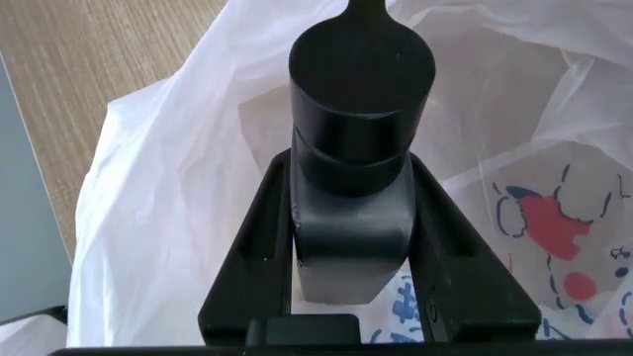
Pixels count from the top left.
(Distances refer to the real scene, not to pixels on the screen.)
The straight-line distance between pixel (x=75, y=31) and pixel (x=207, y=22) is 77 mm.
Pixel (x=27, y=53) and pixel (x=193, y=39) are 94 mm apart.
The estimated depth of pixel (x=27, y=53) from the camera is 185 mm.
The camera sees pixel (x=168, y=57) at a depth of 194 mm.
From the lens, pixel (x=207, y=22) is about 202 mm away.
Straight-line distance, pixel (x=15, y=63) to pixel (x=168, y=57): 85 mm.
